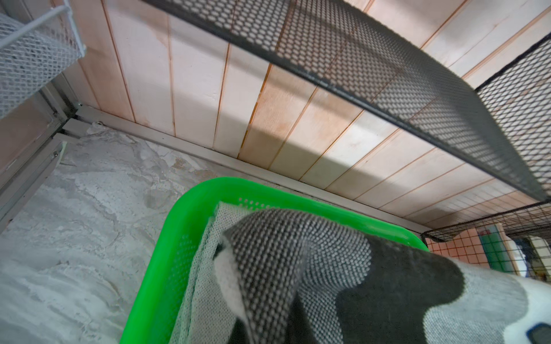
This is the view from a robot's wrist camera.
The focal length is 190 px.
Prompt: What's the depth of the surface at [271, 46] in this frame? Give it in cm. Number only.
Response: 7.9

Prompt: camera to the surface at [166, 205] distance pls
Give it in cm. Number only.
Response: 28.1

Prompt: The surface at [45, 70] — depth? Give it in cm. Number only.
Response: 16.7

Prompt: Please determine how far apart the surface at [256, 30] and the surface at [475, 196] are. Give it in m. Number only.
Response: 0.505

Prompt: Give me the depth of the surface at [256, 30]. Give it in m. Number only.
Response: 0.080

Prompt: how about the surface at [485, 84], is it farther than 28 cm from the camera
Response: No.

